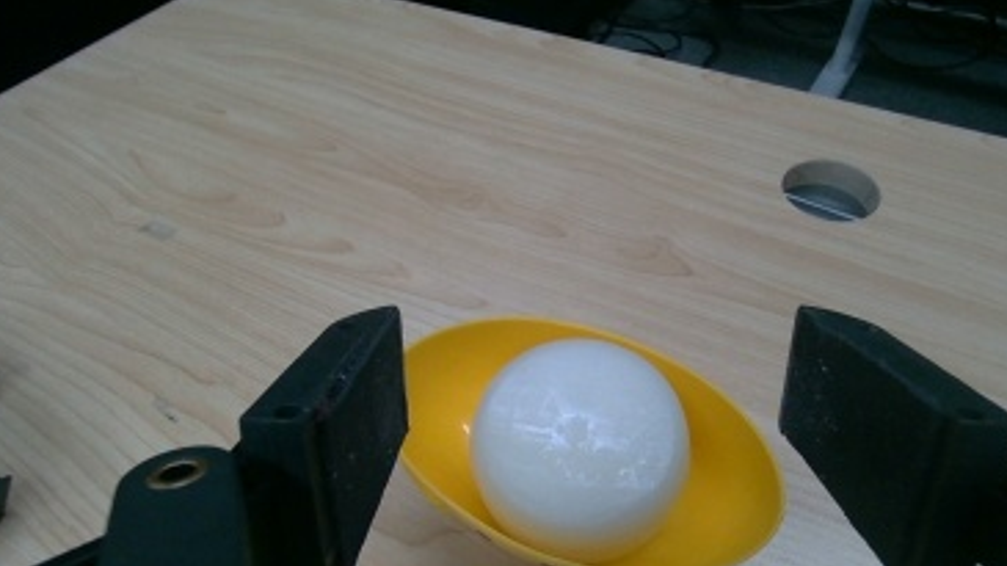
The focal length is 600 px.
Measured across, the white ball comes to 0.061 m.
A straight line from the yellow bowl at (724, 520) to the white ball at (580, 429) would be 0.051 m long.
